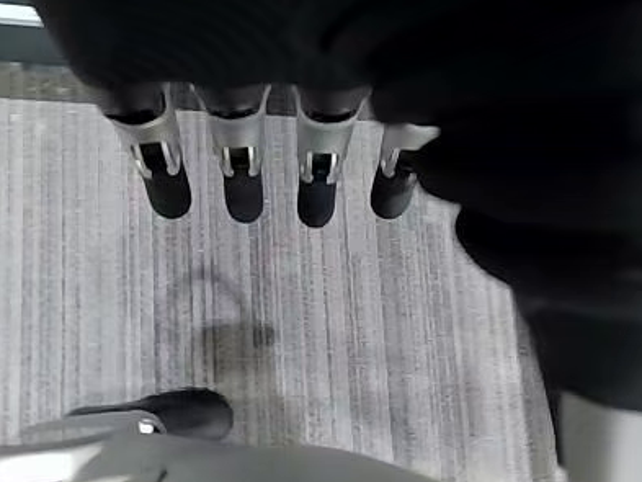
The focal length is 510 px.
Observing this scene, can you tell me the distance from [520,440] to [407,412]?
0.17m

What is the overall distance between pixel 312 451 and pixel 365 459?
0.01m

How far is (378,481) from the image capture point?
111mm

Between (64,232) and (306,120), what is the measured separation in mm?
542

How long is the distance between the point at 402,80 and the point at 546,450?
2.464 ft

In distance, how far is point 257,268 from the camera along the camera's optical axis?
0.65 m

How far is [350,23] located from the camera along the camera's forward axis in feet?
0.22

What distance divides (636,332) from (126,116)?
0.383ft

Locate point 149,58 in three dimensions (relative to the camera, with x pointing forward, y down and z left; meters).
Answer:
(0.091, -0.031, 0.030)

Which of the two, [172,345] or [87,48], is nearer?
[87,48]

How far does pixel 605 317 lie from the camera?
2.61 inches

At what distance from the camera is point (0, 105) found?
2.043 feet

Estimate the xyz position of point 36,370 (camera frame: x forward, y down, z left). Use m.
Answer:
(0.561, 0.147, 0.324)

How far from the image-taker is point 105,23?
3.29 inches

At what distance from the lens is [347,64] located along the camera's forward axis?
7.5cm

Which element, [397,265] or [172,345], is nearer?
[172,345]

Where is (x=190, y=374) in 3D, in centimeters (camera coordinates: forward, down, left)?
(59.6, 16.2, 15.8)

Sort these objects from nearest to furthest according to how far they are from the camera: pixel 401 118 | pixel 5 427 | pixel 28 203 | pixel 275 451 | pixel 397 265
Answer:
pixel 401 118
pixel 275 451
pixel 5 427
pixel 28 203
pixel 397 265

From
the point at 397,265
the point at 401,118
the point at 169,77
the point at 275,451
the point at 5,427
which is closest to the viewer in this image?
the point at 401,118

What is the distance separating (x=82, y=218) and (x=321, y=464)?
22.67 inches

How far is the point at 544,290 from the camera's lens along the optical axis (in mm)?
69

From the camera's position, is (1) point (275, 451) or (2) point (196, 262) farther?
(2) point (196, 262)

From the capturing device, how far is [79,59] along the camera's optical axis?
0.09m
